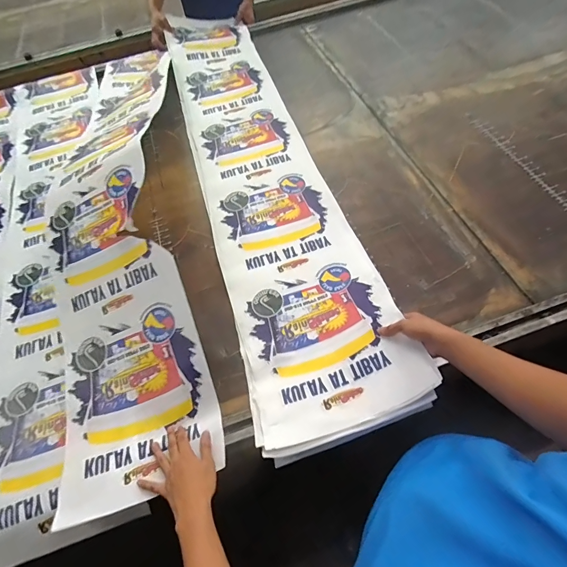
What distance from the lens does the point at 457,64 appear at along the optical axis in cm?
147.8

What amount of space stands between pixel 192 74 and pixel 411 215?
1130mm

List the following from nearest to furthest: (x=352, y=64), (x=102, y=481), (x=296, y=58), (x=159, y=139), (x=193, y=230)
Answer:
(x=102, y=481)
(x=193, y=230)
(x=159, y=139)
(x=352, y=64)
(x=296, y=58)

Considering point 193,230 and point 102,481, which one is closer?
point 102,481

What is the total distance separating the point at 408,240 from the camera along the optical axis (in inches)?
36.63

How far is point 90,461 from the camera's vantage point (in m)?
0.694

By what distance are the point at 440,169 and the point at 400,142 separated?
168 mm

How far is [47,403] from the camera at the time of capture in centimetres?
78.7

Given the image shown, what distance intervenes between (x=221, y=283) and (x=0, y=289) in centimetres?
61.0

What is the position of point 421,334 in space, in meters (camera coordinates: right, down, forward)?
(0.237, 0.087, 0.629)

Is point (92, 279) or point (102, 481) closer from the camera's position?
point (102, 481)

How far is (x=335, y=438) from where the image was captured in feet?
2.137

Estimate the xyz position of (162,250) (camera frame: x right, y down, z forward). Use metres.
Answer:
(-0.267, -0.072, 0.807)

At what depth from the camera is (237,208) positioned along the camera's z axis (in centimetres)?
105.4

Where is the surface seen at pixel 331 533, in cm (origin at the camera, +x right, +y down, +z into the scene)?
(12.3, 64.2, 93.9)

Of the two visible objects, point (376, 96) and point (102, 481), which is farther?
point (376, 96)

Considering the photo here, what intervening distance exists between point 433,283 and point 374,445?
391 millimetres

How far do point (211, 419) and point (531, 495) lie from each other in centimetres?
55.6

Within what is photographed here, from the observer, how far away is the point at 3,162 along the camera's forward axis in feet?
4.317

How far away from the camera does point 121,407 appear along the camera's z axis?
750 mm

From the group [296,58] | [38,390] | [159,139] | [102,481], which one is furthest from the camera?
[296,58]

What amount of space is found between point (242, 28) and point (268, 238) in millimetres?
1299

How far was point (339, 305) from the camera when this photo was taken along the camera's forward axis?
2.685 ft
